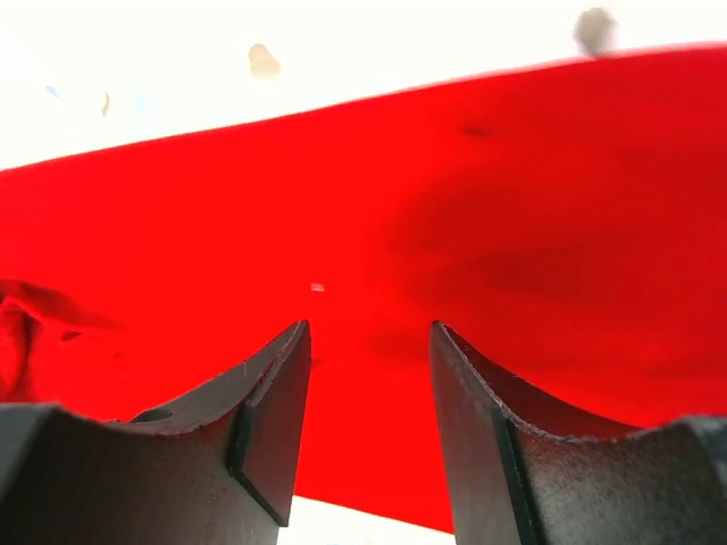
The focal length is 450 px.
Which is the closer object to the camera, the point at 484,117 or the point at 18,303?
the point at 484,117

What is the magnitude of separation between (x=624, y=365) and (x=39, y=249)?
312 mm

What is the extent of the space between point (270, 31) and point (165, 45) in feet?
0.172

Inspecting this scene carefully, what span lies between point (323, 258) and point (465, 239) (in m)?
0.062

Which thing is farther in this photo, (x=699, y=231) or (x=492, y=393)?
(x=699, y=231)

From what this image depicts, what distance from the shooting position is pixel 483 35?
13.6 centimetres

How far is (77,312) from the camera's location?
0.275 metres

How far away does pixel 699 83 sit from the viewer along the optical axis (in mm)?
119

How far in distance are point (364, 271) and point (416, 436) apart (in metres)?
0.088

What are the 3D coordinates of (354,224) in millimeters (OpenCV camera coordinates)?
(-7, -22, 178)

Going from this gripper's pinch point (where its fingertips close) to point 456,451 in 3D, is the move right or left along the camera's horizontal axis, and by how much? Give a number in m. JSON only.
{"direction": "right", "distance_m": 0.021}

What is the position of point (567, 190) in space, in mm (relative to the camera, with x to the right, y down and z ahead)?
(62, -28, 142)

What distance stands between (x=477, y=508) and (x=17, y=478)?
0.075 meters

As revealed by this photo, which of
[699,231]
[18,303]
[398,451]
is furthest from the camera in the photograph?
[18,303]

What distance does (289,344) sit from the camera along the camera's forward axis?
0.389 ft

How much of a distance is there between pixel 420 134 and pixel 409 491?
0.587ft

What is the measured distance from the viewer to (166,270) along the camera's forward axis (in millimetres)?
231

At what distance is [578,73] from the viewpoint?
0.128 metres

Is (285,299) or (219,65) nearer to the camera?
(219,65)

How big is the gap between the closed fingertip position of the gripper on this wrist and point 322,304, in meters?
0.056

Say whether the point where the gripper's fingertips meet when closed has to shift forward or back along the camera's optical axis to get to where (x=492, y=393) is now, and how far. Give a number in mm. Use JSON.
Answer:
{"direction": "back", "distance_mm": 62}

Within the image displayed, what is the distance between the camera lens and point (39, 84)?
21.9 cm

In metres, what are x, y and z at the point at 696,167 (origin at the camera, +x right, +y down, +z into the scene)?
(0.092, -0.032, 0.126)

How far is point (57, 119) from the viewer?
0.736ft

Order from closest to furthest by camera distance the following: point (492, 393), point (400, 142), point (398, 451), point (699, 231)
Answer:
point (492, 393)
point (699, 231)
point (400, 142)
point (398, 451)

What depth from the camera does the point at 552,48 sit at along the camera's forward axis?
0.429ft

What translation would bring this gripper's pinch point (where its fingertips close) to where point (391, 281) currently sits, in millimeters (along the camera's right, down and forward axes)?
(9, -17, 33)
